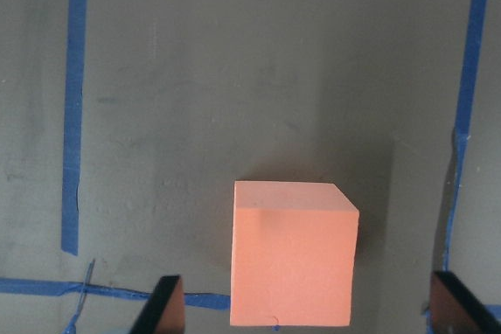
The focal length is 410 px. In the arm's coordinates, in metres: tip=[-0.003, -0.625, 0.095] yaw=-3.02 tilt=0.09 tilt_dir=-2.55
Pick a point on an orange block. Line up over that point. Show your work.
Orange block: pixel (294, 227)
Where the gripper would land: (293, 252)
Offset right in the picture ≈ 0.001 m
Offset up in the picture ≈ 0.013 m
Picture right, in the arm's axes = (cos(yaw), sin(yaw)) = (cos(-3.02), sin(-3.02)) = (-0.993, -0.121)
Picture up, in the arm's axes = (-sin(yaw), cos(yaw)) = (0.121, -0.993)
Move = offset right × picture right + offset up × picture up = 0.001 × (-0.993, -0.121) + 0.013 × (0.121, -0.993) = (0.001, -0.013) m
Target = tip + move = (-0.003, -0.625) + (0.001, -0.013) = (-0.002, -0.638) m
Length of the move = √(0.001² + (-0.013)²) = 0.013 m
Lined up already (within 0.02 m)? 0.013 < 0.02, so yes
